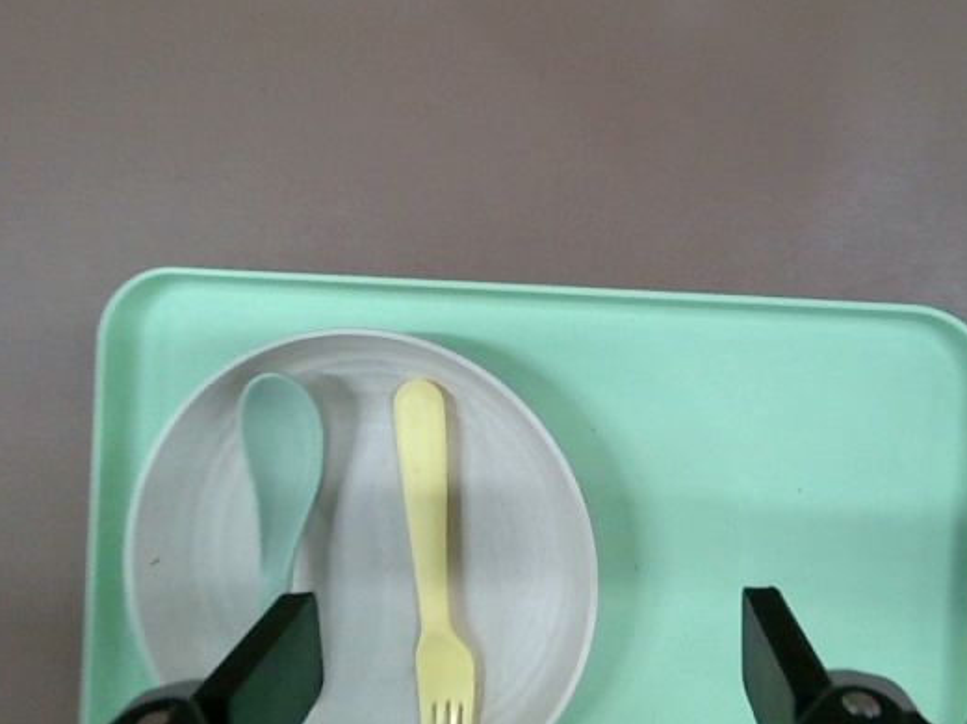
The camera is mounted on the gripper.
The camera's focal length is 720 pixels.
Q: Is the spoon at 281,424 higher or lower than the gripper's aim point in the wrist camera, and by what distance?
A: 11 mm up
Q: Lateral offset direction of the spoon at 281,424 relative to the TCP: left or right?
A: Left
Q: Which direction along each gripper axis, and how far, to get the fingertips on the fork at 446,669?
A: 44 mm left, 92 mm down and 126 mm forward
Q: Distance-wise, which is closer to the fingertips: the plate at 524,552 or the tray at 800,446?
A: The plate
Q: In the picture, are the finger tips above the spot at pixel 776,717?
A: Yes
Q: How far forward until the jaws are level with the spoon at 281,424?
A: 135 mm
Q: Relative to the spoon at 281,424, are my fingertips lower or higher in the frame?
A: Lower
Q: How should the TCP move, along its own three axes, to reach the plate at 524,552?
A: 11 mm left, 44 mm down and 134 mm forward
